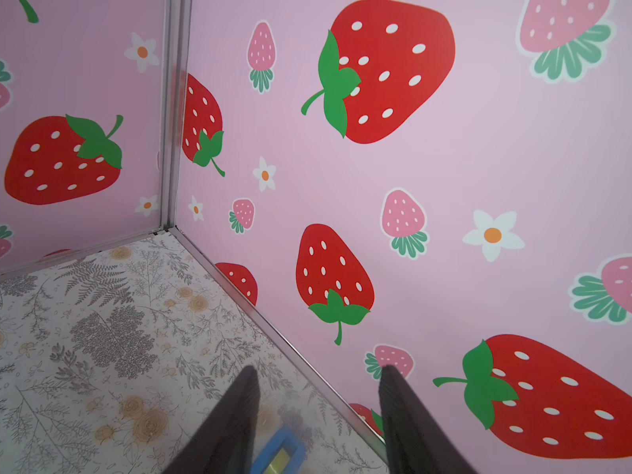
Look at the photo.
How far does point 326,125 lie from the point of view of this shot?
The depth is 42.1 centimetres.
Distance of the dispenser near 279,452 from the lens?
Maybe 38.6 centimetres.
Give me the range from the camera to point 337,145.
Point 337,145 sits about 41.9 centimetres away.
